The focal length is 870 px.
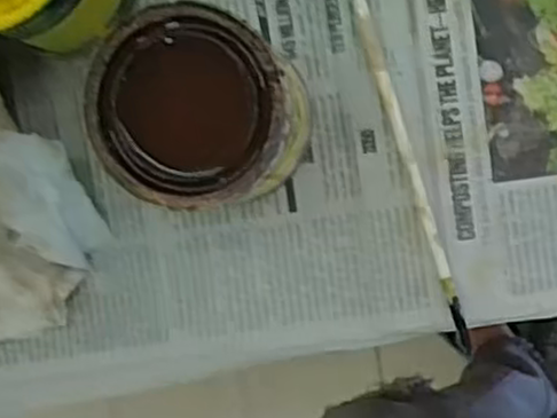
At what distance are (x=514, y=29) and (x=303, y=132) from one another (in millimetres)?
100

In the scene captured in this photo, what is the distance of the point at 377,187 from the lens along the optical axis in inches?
14.74

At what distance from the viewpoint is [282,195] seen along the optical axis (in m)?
0.384

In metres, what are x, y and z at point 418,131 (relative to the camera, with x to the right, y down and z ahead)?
(0.061, -0.033, 0.372)

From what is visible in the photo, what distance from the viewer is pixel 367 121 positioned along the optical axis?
1.226 ft

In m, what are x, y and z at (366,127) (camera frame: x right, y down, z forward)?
(0.038, -0.035, 0.374)

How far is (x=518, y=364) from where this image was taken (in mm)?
1001

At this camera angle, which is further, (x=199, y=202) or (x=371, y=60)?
(x=371, y=60)

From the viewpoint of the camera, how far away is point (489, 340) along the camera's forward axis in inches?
41.66

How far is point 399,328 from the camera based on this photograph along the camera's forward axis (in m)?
0.367

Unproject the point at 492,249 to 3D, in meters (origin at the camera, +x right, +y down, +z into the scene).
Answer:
(0.093, 0.017, 0.369)

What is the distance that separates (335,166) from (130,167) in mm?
99

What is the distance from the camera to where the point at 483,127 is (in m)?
0.369

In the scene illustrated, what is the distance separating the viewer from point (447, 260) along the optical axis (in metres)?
0.367

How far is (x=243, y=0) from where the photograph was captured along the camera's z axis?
38.1 cm

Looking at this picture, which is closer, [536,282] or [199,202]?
[199,202]

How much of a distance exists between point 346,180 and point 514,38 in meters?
0.094

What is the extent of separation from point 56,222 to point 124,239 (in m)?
0.032

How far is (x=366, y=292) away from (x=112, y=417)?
0.848 m

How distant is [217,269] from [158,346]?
0.044 meters

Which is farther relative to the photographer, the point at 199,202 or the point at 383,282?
the point at 383,282
